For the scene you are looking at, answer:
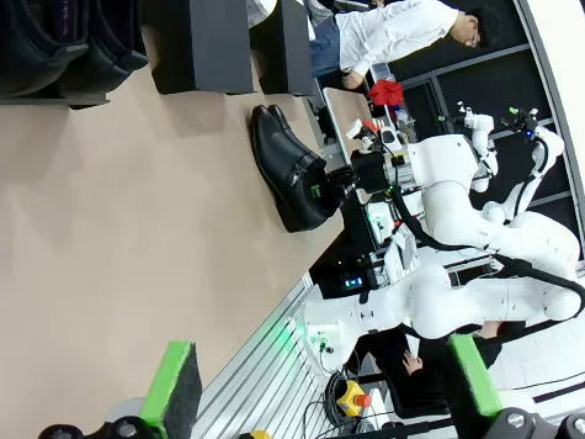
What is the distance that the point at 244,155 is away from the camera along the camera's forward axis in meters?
0.824

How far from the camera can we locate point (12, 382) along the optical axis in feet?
0.985

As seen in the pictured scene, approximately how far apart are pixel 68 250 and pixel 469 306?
35.39 inches

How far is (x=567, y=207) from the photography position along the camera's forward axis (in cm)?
383.2

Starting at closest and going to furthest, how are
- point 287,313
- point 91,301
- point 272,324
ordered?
point 91,301 → point 272,324 → point 287,313

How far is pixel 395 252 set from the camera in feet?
8.392

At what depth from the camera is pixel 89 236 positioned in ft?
1.417

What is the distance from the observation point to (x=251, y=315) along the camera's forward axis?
691mm

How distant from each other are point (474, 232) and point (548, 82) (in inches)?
144.75

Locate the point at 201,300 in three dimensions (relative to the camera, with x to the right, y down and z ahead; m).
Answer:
(-0.123, 0.107, 0.584)

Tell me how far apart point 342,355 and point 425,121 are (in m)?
3.702

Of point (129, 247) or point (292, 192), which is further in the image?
point (292, 192)

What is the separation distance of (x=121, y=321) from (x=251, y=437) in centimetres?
44.3

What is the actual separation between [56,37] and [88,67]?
37 mm

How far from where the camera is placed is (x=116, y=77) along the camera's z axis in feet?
1.093

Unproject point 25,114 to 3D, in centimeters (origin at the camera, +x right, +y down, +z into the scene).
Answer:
(-26.9, -10.5, 38.5)

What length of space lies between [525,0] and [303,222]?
3882mm

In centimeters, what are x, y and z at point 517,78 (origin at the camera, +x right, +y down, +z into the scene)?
(218.4, -139.6, 384.1)

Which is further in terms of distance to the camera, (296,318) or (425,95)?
(425,95)

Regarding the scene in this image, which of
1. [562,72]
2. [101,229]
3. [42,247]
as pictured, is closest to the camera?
[42,247]

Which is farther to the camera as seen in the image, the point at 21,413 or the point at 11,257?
the point at 11,257

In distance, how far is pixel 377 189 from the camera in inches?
34.25

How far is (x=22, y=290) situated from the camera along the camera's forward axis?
1.115ft
